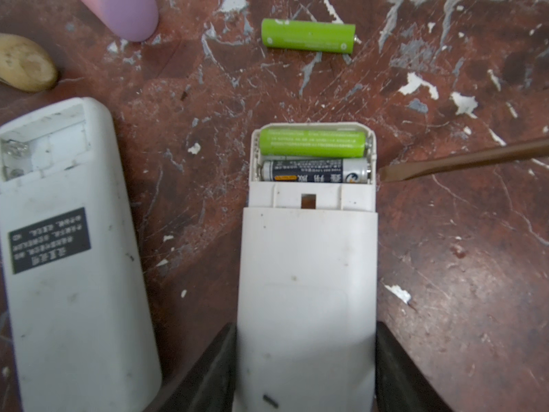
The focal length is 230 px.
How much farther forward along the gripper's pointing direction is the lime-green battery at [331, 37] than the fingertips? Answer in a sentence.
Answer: Projected onto the approach axis, the distance from the fingertips to the lime-green battery at [331, 37] comes to 0.063 m.
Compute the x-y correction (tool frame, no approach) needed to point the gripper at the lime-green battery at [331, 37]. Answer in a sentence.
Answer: In the wrist camera view, aligning the jaws with the lime-green battery at [331, 37] takes a move of 0.013 m right and 0.104 m up.
